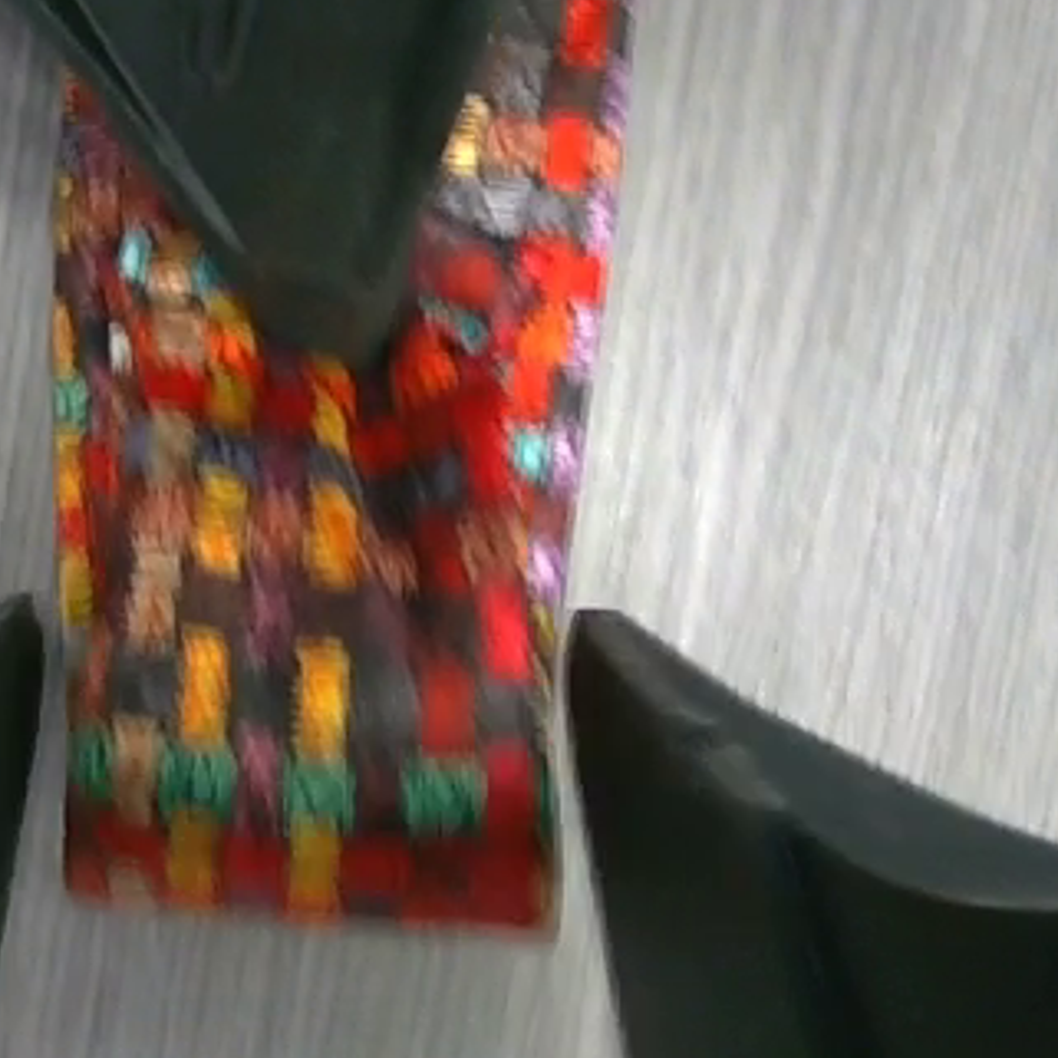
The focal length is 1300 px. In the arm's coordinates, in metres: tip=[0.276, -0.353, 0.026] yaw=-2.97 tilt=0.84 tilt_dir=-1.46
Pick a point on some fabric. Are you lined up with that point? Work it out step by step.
Fabric: at (311, 548)
Spot straight below the gripper: (316, 633)
Offset right in the image: about -0.002 m
Offset up in the image: about 0.012 m
Image right, in the arm's axes = (cos(yaw), sin(yaw)) = (cos(-2.97), sin(-2.97)) = (-0.985, -0.171)
Image up, in the arm's axes = (-sin(yaw), cos(yaw)) = (0.171, -0.985)
Move = offset right * image right + offset up * image up = -0.002 * (-0.985, -0.171) + 0.012 * (0.171, -0.985) = (0.004, -0.011) m
Goal = tip + move = (0.276, -0.353) + (0.004, -0.011) = (0.280, -0.364) m
Length of the move = sqrt(0.004^2 + (-0.011)^2) = 0.012 m
Lined up (within 0.02 m)? 0.012 < 0.02, so yes
